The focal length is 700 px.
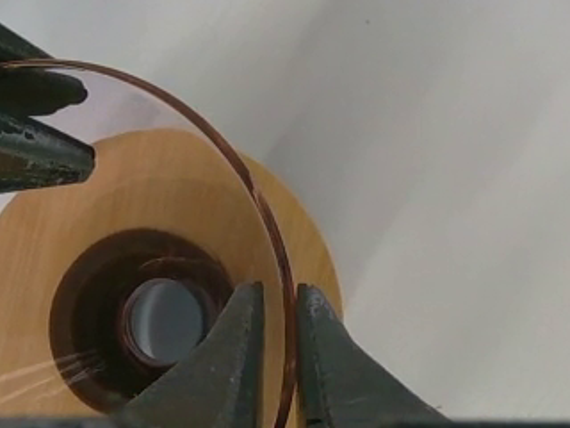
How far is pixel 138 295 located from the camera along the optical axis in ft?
0.745

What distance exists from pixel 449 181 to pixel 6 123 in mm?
245

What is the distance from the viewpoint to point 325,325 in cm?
11.3

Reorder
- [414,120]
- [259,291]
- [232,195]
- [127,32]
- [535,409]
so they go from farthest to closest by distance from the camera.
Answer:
1. [127,32]
2. [414,120]
3. [535,409]
4. [232,195]
5. [259,291]

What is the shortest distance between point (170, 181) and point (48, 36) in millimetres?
227

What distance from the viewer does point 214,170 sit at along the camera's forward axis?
19.5cm

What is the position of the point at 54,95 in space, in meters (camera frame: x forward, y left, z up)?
(0.162, 0.055, 0.028)

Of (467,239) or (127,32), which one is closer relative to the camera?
(467,239)

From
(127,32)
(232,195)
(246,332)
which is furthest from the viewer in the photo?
(127,32)

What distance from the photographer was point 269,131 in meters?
0.357

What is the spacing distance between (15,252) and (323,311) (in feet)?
0.385

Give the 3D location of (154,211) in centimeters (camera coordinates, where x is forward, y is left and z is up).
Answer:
(20.9, 4.0, 0.1)

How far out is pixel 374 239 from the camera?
0.340 m

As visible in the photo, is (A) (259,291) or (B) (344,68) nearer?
(A) (259,291)

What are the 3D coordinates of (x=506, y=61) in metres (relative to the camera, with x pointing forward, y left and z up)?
(0.345, -0.111, 0.077)

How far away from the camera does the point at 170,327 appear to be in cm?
23.0

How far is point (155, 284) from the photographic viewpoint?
0.228 m

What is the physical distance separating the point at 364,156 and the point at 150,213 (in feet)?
0.534

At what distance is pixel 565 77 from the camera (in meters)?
0.340

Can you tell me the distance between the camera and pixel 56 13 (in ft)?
1.263

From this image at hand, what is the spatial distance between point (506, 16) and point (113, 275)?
0.800 feet

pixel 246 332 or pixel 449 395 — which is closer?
pixel 246 332

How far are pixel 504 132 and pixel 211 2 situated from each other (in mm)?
170
